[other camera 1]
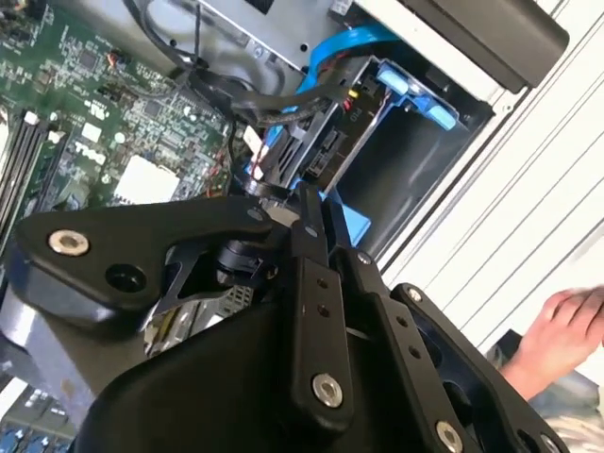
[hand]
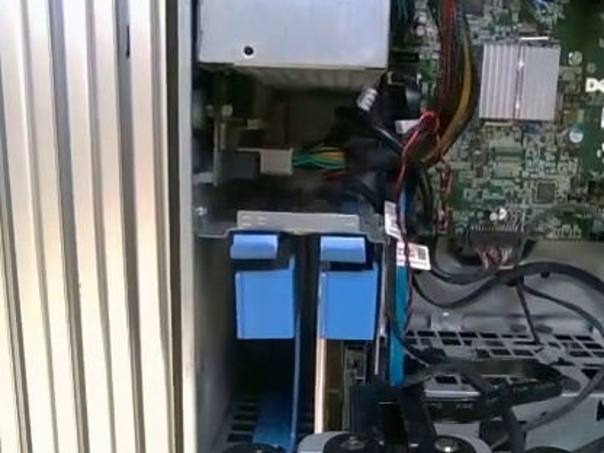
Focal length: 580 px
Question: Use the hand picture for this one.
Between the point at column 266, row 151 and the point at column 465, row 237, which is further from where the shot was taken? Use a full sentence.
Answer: Seen from the camera, of the point at column 465, row 237 and the point at column 266, row 151 the further one is the point at column 465, row 237.

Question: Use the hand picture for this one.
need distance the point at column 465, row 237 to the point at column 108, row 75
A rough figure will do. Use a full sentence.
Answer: distance from the point at column 465, row 237 to the point at column 108, row 75 is roughly 238 millimeters

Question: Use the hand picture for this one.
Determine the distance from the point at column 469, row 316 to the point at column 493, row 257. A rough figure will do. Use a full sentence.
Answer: Taking depth into account, the point at column 469, row 316 and the point at column 493, row 257 are 48 millimeters apart.

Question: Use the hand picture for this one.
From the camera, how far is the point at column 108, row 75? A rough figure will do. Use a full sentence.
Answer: Looking through the camera, the point at column 108, row 75 is about 358 millimeters away.

